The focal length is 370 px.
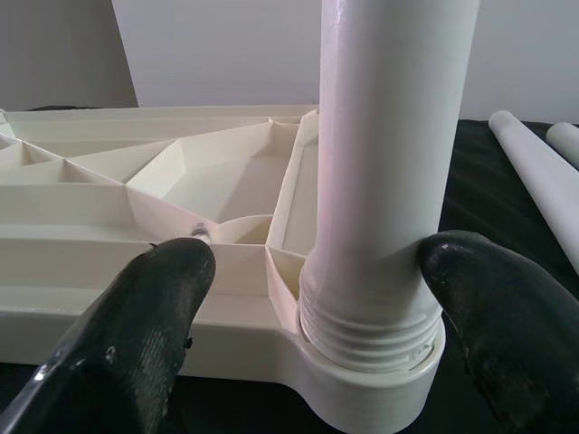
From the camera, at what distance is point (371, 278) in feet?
0.319

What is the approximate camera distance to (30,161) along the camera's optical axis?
0.301m

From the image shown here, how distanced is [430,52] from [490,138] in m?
0.437

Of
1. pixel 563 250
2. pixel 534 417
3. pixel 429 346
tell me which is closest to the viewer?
pixel 534 417

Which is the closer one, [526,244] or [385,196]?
[385,196]

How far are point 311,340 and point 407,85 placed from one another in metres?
0.080

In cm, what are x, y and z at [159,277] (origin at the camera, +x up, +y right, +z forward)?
(-1.3, -2.6, 7.3)

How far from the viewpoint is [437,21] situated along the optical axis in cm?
7.3

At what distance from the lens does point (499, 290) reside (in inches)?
2.70

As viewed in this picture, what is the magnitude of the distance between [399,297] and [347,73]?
0.059 metres

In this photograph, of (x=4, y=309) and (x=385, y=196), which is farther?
(x=4, y=309)

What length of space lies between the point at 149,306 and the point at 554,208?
289 mm

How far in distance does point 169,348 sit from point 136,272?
0.017 meters

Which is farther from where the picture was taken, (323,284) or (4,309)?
(4,309)

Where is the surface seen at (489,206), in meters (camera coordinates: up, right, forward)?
(0.004, 0.162, 0.296)

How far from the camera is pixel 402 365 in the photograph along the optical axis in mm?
109

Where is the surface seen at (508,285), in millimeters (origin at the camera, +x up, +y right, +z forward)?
(-14, 41, 68)

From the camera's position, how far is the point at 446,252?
0.269 feet

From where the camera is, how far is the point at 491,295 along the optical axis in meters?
0.070

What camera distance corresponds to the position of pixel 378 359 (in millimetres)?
107

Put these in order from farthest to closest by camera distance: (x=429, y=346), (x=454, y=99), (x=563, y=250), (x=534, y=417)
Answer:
(x=563, y=250), (x=429, y=346), (x=454, y=99), (x=534, y=417)

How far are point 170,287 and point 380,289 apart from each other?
0.055 m

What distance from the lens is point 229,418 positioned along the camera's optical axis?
137 mm
